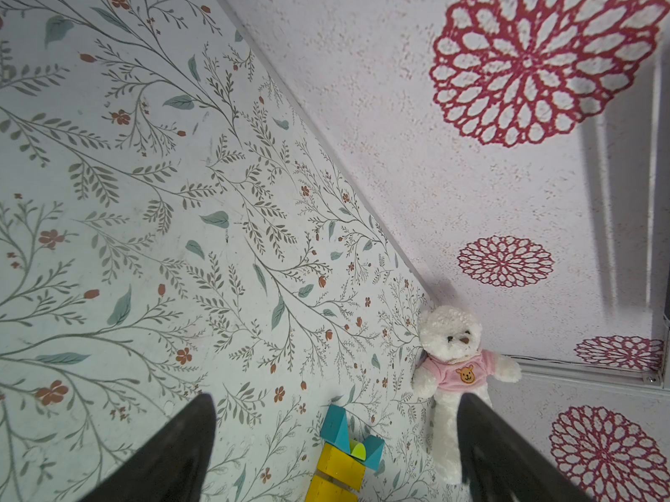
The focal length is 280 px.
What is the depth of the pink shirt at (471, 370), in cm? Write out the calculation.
True span ≈ 13.1 cm
Edge pixels: (434, 375), (493, 368)
Apparent span = √((493 − 434)² + (375 − 368)²) = 59 px
Distance from the camera = focal length × true span ÷ apparent span = 280 × 13.1 ÷ 59 = 62.2 cm
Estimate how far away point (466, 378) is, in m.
0.579
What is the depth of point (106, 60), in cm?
25.5
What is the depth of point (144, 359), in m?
0.254
